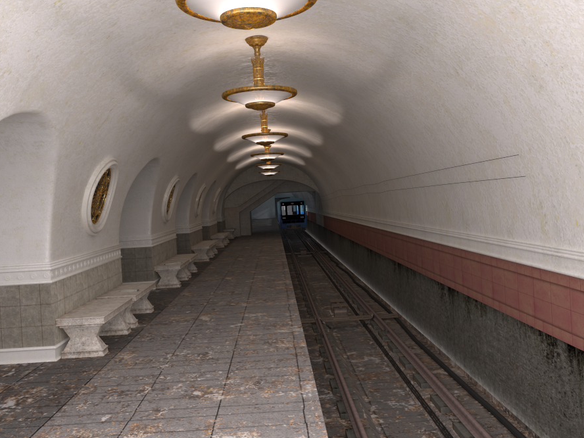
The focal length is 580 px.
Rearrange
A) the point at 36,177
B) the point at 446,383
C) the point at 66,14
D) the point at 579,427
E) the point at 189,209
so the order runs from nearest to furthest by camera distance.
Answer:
1. the point at 66,14
2. the point at 579,427
3. the point at 36,177
4. the point at 446,383
5. the point at 189,209

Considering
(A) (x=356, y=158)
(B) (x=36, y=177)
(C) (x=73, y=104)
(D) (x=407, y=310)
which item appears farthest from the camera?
(A) (x=356, y=158)

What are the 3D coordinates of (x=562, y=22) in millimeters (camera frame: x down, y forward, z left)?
(-1402, 4157, -1931)

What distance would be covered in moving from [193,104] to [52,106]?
4.70m

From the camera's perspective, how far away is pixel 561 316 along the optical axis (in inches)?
228

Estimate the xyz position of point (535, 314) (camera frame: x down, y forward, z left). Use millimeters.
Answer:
(1036, 6370, -2640)

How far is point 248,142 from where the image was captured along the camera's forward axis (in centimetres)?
1982

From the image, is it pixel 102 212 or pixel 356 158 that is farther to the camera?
pixel 356 158

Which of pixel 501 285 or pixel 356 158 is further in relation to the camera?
pixel 356 158

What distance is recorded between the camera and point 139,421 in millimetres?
5040

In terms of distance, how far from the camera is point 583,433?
5718 mm

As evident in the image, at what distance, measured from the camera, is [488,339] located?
815 centimetres

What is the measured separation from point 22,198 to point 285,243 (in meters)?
33.1

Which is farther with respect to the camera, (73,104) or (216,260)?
(216,260)

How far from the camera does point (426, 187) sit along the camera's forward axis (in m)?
10.1

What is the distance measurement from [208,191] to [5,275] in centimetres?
1770

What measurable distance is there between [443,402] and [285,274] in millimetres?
7277

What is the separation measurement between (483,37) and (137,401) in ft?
15.2

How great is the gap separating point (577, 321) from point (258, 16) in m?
4.03

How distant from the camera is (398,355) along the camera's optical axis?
10448 mm

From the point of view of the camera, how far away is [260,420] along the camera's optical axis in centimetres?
491

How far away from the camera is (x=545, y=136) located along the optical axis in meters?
5.39

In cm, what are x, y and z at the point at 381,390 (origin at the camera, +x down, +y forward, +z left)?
(262, 896, -136)
